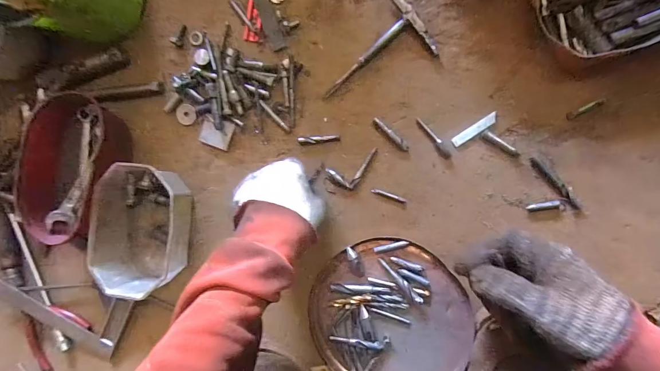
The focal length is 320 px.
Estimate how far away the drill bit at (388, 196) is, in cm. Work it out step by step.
Opposite edges: (371, 189), (406, 202)
True size: about 5.0 cm
Apparent size = sqrt((406 - 371)^2 + (202 - 189)^2) = 37 px
Distance = focal length * true size / apparent size = 320 * 5.0 / 37 = 43.2 cm
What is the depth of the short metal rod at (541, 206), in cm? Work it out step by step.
Opposite edges: (524, 208), (562, 204)
True size: about 4.7 cm
Apparent size = sqrt((562 - 524)^2 + (208 - 204)^2) = 38 px
Distance = focal length * true size / apparent size = 320 * 4.7 / 38 = 39.6 cm
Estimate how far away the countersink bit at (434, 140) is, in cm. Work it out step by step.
Opposite edges: (418, 118), (449, 158)
True size: about 6.6 cm
Apparent size = sqrt((449 - 418)^2 + (158 - 118)^2) = 51 px
Distance = focal length * true size / apparent size = 320 * 6.6 / 51 = 41.4 cm
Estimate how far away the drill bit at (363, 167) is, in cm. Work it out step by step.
Opposite edges: (377, 148), (350, 188)
True size: about 6.5 cm
Apparent size = sqrt((377 - 350)^2 + (188 - 148)^2) = 48 px
Distance = focal length * true size / apparent size = 320 * 6.5 / 48 = 43.3 cm
